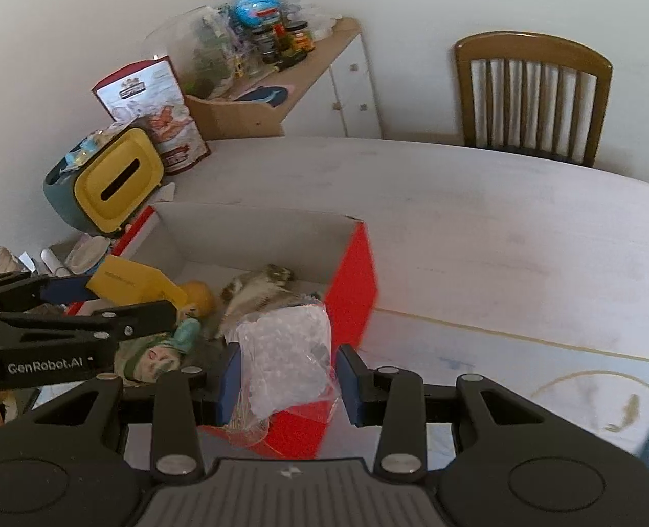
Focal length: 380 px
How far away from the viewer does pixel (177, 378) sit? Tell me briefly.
It's about 0.083m away.
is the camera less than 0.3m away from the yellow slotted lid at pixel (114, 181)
No.
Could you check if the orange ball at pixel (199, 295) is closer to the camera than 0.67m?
Yes.
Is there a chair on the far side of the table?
Yes, there is.
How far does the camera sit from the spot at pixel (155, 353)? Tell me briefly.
Roughly 0.362m.
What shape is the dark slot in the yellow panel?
A long, narrow oval
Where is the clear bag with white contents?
It is in the red and white box, hanging over the near edge, between the gripper's fingers.
